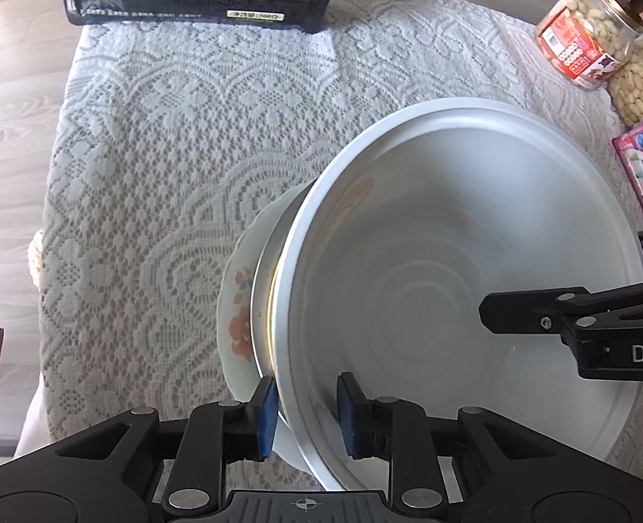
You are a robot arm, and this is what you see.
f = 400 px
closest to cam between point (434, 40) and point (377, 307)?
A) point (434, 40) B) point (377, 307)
B)
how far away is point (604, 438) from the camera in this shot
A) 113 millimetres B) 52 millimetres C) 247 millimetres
A)
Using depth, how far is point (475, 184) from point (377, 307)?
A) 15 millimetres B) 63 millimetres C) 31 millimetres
B)
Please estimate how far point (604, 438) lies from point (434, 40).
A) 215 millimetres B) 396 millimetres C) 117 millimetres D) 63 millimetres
B)
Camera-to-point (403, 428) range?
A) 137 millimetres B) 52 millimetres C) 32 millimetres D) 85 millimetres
D)
